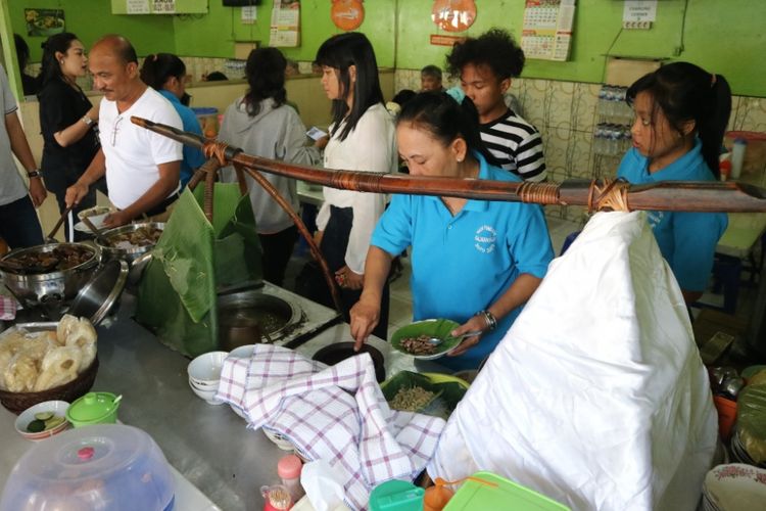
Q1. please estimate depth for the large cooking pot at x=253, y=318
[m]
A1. 2.248 metres

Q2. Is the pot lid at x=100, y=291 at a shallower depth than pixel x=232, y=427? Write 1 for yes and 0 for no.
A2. 0

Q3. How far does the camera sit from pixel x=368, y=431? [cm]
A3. 159.7 centimetres

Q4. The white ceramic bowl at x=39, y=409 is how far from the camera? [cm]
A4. 175.3 centimetres

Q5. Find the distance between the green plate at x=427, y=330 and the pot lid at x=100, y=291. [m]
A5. 0.870 metres

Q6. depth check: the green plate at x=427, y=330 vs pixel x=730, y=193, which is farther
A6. the green plate at x=427, y=330

